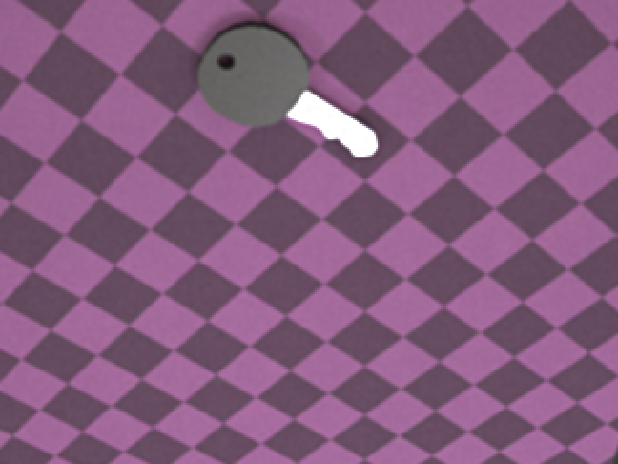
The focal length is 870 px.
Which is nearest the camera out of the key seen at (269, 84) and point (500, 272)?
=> key seen at (269, 84)
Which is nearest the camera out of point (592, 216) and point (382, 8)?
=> point (382, 8)
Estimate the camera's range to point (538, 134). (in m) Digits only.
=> 0.219
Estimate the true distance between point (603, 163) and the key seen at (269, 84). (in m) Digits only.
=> 0.089
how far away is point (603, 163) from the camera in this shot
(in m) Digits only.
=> 0.225
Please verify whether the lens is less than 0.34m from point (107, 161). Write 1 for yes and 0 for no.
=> 1
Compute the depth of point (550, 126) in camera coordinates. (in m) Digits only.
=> 0.217
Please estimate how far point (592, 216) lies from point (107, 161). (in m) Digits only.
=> 0.128
